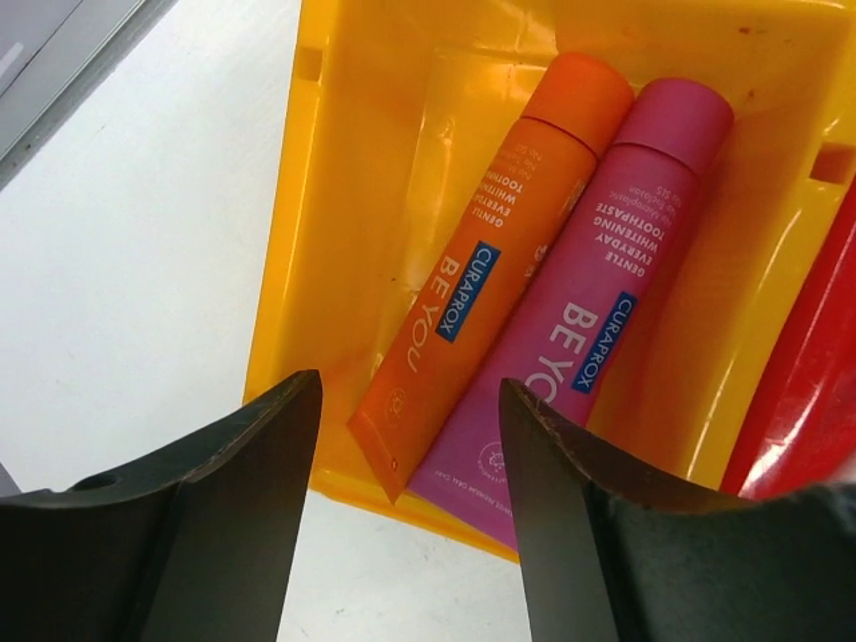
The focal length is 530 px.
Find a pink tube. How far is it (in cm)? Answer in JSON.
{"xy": [557, 344], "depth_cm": 15.7}
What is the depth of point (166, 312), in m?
0.242
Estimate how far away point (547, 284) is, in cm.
16.0
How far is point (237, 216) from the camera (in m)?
0.222
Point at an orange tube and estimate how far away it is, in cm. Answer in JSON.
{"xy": [545, 161], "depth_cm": 15.7}
